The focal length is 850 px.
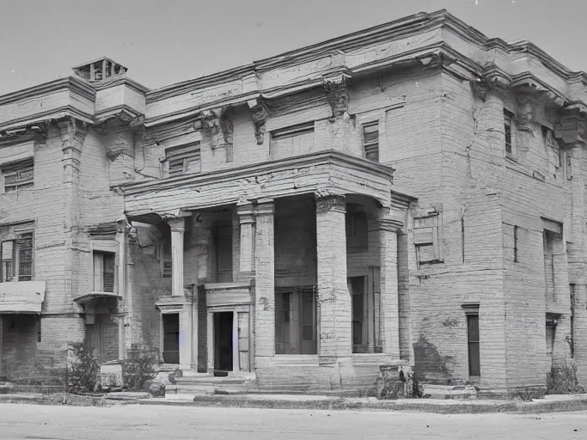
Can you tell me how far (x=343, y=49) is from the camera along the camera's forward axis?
2812 centimetres

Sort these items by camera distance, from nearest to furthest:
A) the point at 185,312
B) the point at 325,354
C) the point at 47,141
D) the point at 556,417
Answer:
1. the point at 556,417
2. the point at 325,354
3. the point at 185,312
4. the point at 47,141

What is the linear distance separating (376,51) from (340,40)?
132cm

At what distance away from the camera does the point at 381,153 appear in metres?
27.3

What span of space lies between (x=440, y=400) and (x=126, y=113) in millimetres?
16570

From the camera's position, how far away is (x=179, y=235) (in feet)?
88.1

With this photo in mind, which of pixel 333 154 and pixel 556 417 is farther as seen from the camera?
pixel 333 154

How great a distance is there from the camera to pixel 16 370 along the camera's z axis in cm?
3255

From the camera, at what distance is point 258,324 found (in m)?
24.3

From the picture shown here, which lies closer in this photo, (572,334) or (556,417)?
(556,417)

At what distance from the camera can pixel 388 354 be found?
24.3 metres

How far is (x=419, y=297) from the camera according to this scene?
85.7ft

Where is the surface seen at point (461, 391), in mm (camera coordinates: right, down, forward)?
(4551, 4639, 23082)

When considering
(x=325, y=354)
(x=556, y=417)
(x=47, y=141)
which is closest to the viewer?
(x=556, y=417)

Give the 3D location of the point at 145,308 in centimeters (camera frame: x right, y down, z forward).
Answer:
(-548, 327, 3114)

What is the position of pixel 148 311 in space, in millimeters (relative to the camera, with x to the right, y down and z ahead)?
(-5397, 3402, 31226)

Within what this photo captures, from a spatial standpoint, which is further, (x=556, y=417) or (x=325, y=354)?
(x=325, y=354)

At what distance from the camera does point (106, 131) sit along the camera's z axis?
3301 cm

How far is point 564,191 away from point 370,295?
8671 millimetres

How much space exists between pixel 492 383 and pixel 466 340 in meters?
1.45

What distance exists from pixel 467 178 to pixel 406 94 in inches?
128

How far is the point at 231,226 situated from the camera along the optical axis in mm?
29171

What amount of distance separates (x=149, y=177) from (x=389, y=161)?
10.2 m
